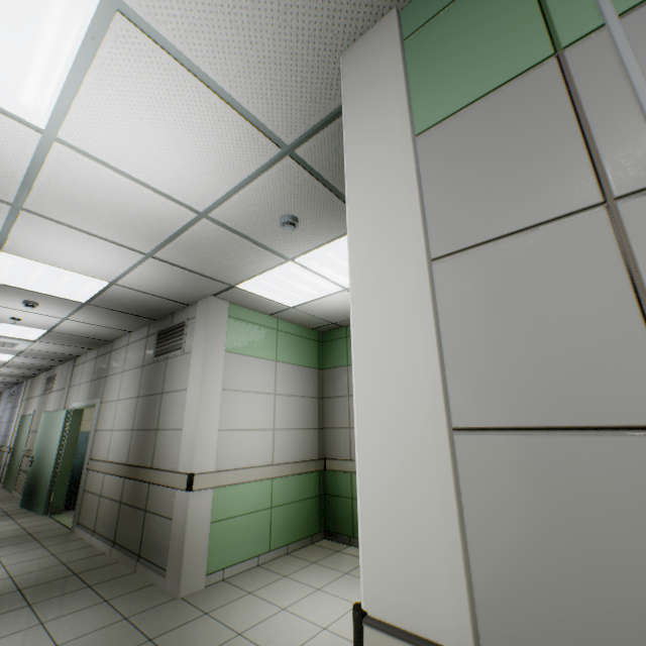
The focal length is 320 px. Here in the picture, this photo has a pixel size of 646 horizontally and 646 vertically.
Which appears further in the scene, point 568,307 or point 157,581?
point 157,581

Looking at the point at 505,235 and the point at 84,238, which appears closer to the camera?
the point at 505,235

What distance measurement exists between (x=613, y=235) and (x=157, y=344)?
536 cm

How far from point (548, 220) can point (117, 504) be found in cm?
593

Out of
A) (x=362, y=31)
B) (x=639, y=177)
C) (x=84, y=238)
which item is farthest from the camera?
(x=84, y=238)

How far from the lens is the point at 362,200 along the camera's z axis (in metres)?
1.22

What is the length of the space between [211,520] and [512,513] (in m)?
3.88

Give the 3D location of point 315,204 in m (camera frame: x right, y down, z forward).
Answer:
(-0.06, -0.93, 2.54)

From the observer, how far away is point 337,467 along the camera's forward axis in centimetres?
504

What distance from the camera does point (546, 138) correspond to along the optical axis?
2.85 ft

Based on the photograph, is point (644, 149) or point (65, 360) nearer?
point (644, 149)

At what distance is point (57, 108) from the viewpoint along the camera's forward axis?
1776 millimetres

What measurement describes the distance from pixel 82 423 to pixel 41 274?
17.3 feet

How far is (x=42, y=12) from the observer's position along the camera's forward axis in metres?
1.36

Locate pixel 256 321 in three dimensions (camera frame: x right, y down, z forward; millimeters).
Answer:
(-988, -23, 4828)

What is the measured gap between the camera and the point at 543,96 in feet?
2.96

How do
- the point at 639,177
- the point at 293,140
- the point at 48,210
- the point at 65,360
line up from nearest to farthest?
the point at 639,177, the point at 293,140, the point at 48,210, the point at 65,360

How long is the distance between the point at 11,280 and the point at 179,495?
10.4 feet

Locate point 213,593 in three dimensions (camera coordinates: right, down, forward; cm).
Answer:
(-114, 280, 335)

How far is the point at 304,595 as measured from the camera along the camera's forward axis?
129 inches

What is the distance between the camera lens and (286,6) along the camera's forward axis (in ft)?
4.42

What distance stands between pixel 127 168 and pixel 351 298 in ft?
6.53

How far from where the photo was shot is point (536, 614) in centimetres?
67
